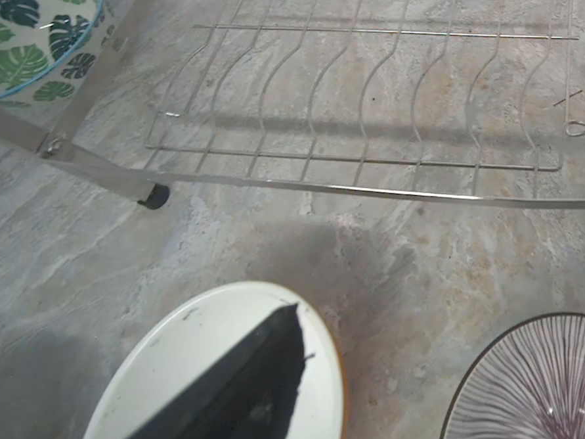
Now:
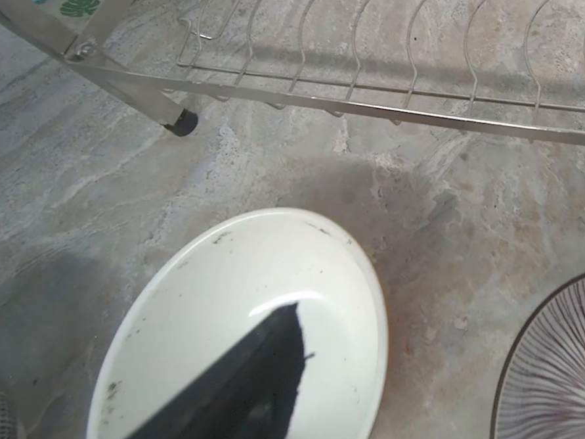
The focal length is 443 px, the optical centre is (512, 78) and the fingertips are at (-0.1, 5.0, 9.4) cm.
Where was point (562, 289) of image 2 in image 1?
[497, 340]
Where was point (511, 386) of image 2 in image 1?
[454, 434]
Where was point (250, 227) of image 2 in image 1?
[217, 301]
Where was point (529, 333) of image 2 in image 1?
[469, 383]
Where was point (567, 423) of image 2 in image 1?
out of view
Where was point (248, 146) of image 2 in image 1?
[218, 215]
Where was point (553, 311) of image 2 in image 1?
[491, 361]
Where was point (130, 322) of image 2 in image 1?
[107, 400]
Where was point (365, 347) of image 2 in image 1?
[327, 406]
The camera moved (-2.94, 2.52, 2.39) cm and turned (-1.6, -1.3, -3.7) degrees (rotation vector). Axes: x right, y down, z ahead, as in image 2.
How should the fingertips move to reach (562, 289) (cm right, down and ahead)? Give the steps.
Same point in image 1: (497, 340)
Lens distortion: small
Corrected for the turn = (497, 340) rotated by (1.6, 1.3, 3.7) degrees = (491, 322)
Parallax in x = 491 - 562 = -71 px
Pixels from centre = 491 - 512 = -21 px
Depth = (focal length × move right - pixels from centre × move ahead) / parallax = (443 × (-2.94) - (-21) × 2.39) / (-71) = (-1302.42 - (-50.19)) / (-71) = -1252.23 / (-71) = 17.6 cm
Right of the camera ≈ 2.0 cm
Down from the camera ≈ 7.9 cm
Offset = (right, down, depth) - fingertips = (2.0, 7.9, 17.6) - (-0.1, 5.0, 9.4) = (2.1, 2.9, 8.2) cm
Would the fingertips close on that exact spot? no
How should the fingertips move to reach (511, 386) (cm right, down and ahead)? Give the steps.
Same point in image 1: (454, 434)
Lens distortion: small
Corrected for the turn = (454, 434) rotated by (1.6, 1.3, 3.7) degrees = (443, 409)
Parallax in x = 443 - 511 = -68 px
Pixels from centre = 443 - 512 = -69 px
Depth = (focal length × move right - pixels from centre × move ahead) / parallax = (443 × (-2.94) - (-69) × 2.39) / (-68) = (-1302.42 - (-164.91)) / (-68) = -1137.51 / (-68) = 16.7 cm
Right of the camera ≈ 0.0 cm
Down from the camera ≈ 10.9 cm
Offset = (right, down, depth) - fingertips = (0.0, 10.9, 16.7) - (-0.1, 5.0, 9.4) = (0.1, 5.9, 7.3) cm
Would the fingertips close on that exact spot? no
